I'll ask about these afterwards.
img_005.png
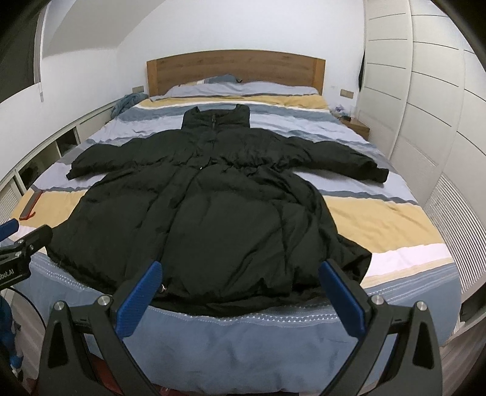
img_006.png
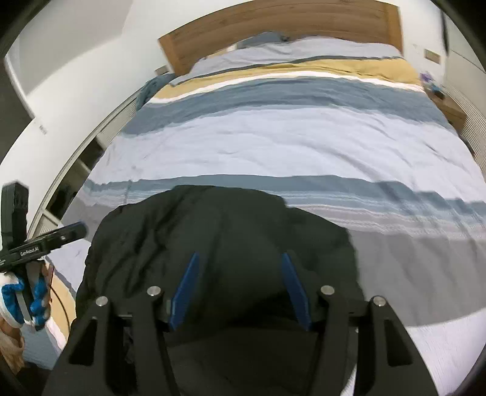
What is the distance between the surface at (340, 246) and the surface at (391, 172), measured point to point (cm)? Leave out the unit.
22.7
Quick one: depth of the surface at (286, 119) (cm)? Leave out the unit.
47.6
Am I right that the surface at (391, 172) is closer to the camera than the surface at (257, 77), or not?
yes
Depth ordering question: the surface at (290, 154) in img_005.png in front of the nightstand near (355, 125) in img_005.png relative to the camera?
yes
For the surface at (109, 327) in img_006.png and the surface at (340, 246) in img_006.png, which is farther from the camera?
surface at (340, 246) in img_006.png
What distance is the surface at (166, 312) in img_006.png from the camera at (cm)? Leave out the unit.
6.3
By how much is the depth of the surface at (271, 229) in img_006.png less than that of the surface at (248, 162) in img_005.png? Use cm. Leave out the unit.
20.7
